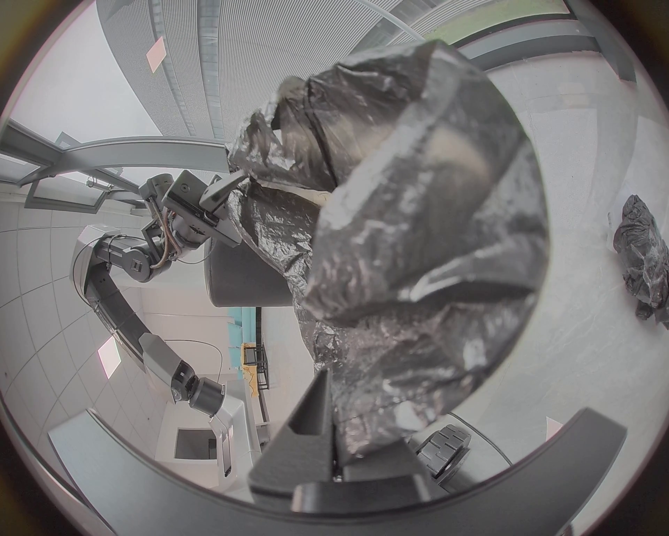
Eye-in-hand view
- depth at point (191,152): 0.788 meters.
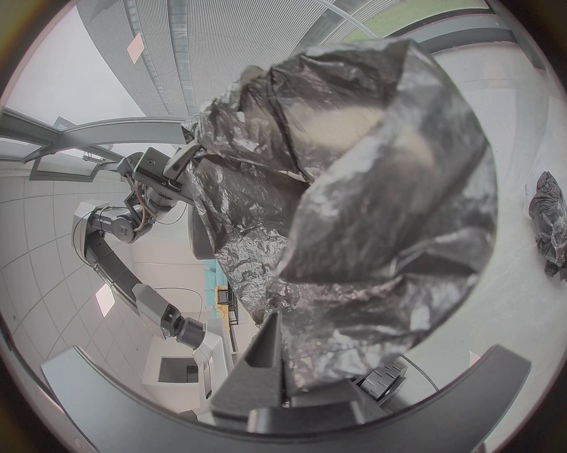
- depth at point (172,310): 0.345 meters.
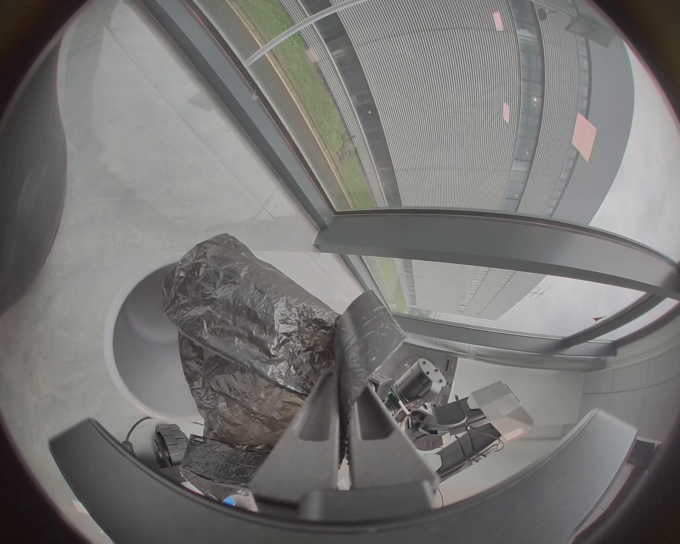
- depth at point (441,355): 1.701 meters.
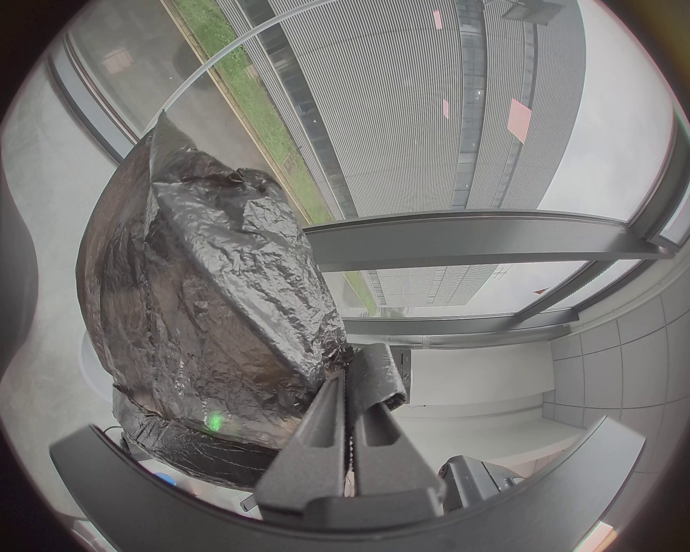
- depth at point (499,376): 1.785 meters.
